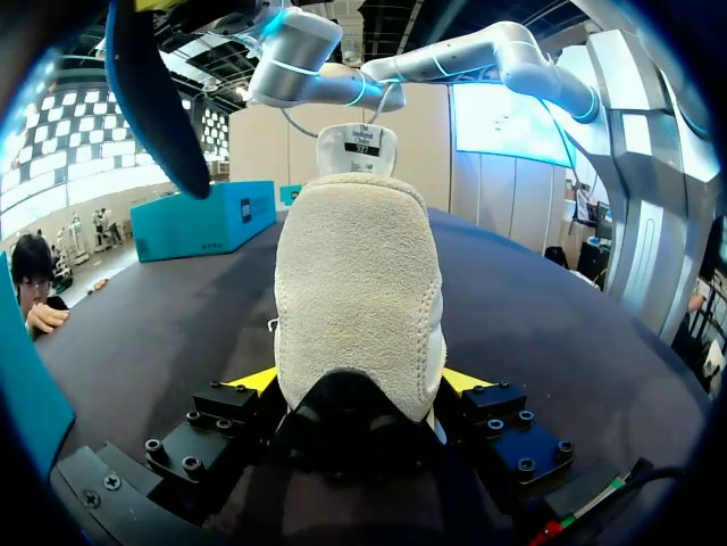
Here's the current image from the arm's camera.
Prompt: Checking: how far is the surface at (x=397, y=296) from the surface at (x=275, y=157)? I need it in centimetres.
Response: 262 centimetres

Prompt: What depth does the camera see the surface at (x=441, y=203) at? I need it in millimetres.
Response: 2092 millimetres

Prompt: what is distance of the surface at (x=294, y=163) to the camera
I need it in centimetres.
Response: 219 centimetres

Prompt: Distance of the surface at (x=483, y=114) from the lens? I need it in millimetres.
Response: 1437 millimetres

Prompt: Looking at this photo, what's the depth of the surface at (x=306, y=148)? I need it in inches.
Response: 83 inches

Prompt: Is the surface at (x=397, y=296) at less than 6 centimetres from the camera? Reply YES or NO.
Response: NO

